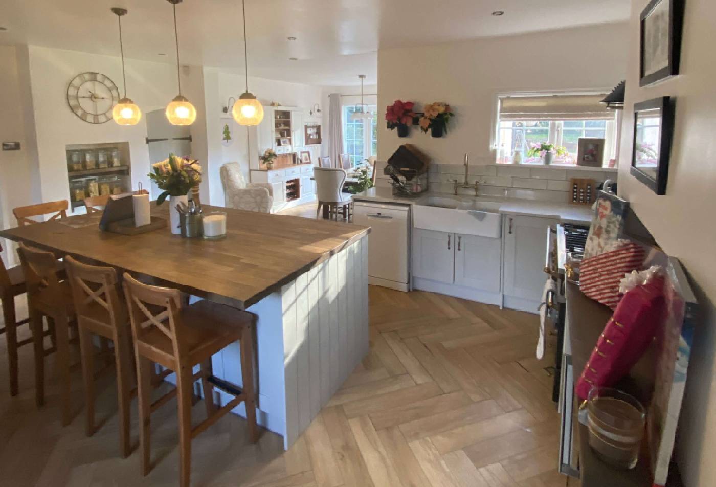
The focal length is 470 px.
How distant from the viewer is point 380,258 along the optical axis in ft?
15.0

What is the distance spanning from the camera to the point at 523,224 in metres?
3.84

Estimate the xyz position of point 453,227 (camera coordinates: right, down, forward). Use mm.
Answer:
(845, -138, 4137)

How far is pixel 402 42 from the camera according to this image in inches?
175

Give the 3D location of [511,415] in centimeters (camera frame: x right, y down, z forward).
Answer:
(86, 97, 263)

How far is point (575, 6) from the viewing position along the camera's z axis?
3234mm

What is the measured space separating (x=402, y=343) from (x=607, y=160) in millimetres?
2485

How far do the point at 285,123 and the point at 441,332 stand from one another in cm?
645

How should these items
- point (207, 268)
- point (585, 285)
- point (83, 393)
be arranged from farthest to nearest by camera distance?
point (83, 393), point (207, 268), point (585, 285)

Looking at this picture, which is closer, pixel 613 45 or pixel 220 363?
pixel 220 363

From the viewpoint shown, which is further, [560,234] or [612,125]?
[612,125]

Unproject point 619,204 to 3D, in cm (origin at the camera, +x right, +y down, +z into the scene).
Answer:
(115, -17, 206)

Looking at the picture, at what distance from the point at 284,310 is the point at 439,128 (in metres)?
2.97

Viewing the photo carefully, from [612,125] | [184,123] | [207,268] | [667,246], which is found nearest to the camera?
[667,246]

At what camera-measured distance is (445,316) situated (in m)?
3.96

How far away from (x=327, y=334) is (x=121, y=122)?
2.54 metres

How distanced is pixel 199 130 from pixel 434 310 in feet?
14.6

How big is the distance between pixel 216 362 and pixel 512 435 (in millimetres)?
1665

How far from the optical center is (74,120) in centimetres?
517

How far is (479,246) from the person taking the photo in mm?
4102

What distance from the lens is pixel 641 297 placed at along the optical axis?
3.73 ft

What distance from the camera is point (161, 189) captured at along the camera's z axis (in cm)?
279
